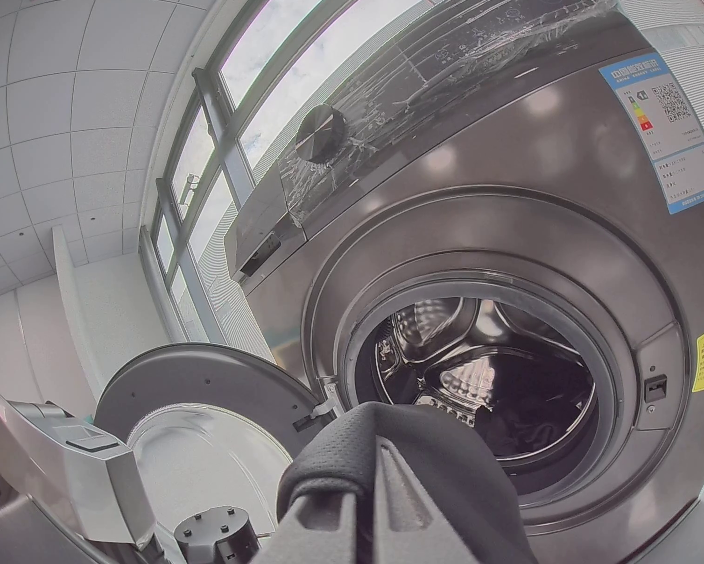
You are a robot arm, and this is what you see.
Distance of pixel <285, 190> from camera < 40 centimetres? yep
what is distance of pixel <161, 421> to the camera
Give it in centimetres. About 25.7 centimetres from the camera.
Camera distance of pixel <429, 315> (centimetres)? Maybe 52.8 centimetres.
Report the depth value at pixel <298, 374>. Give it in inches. 14.6 inches from the camera.
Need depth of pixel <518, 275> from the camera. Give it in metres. Looks like 0.167 metres.
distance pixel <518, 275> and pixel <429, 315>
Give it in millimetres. 373 millimetres
